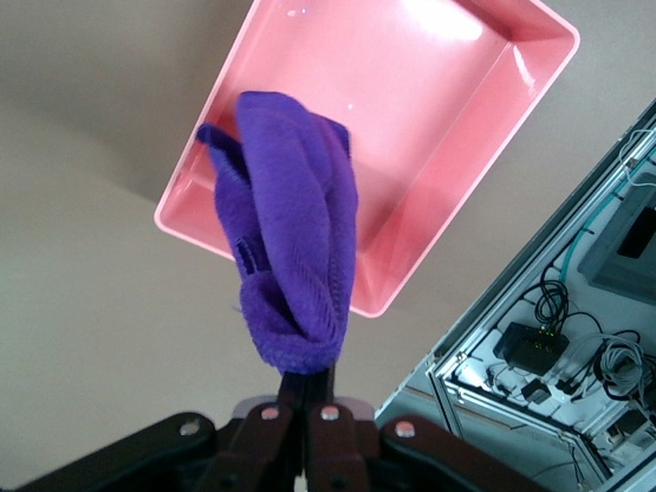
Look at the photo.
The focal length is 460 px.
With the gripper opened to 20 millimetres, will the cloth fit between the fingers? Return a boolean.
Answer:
false
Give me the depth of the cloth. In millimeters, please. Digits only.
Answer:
158
